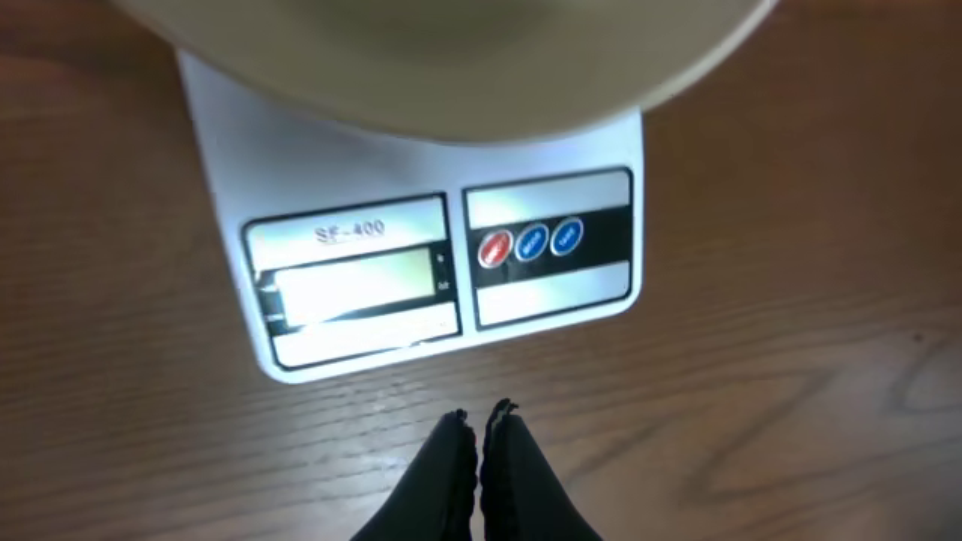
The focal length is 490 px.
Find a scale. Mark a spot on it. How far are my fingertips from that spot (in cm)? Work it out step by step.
Where the fingertips would meet: at (480, 444), depth ≈ 9.5 cm
Scale: at (418, 248), depth ≈ 17.4 cm
Ahead = object depth - fingertip depth = 17.4 - 9.5 = 7.9 cm
Right of the fingertips ≈ -2.3 cm
Down from the fingertips ≈ -4.2 cm
Straight-line distance = sqrt(ahead^2 + right^2 + down^2) = sqrt(7.9^2 + (-2.3)^2 + (-4.2)^2) = 9.2 cm
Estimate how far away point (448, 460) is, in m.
0.074
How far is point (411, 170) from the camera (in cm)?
16.7
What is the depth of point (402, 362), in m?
0.200
